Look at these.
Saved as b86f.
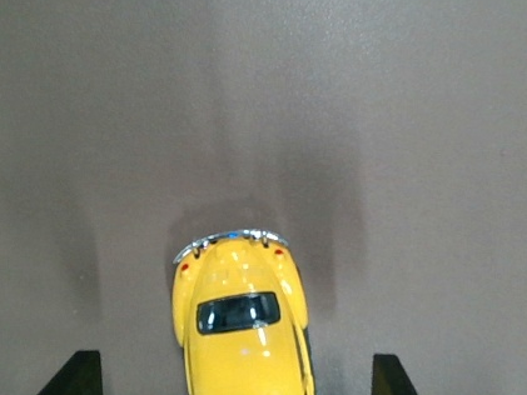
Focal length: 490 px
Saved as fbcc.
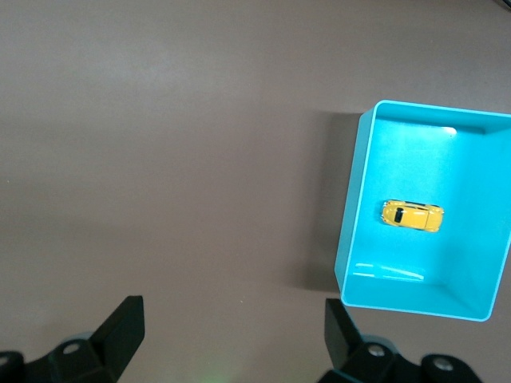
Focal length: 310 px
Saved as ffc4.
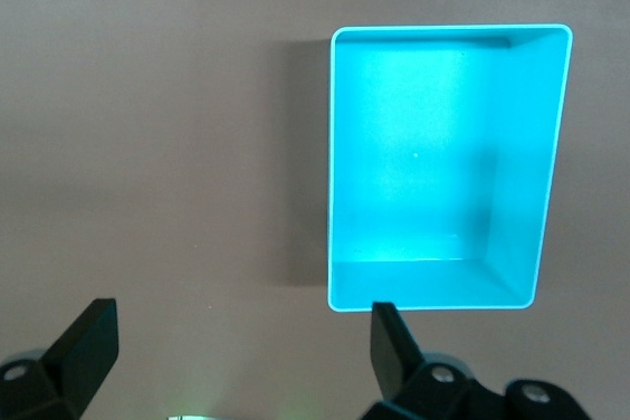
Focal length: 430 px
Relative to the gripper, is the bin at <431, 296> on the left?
no

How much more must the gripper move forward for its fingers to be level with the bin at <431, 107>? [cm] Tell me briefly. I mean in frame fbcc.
It's 28.9 centimetres.

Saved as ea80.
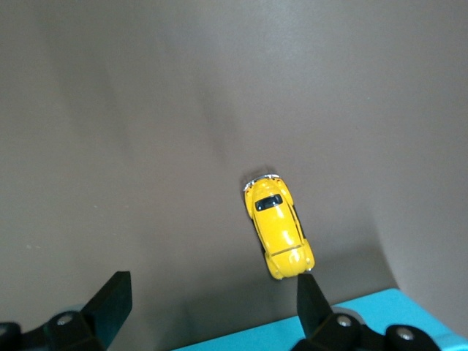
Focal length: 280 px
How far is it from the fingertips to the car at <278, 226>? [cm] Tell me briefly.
About 11.5 centimetres from the car at <278, 226>.

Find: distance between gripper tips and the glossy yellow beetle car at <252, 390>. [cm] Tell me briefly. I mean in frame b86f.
It measures 1.6 centimetres.

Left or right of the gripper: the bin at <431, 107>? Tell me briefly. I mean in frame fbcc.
Going by the photo, right.

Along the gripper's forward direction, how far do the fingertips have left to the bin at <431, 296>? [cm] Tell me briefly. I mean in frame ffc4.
Close to 33.8 centimetres.

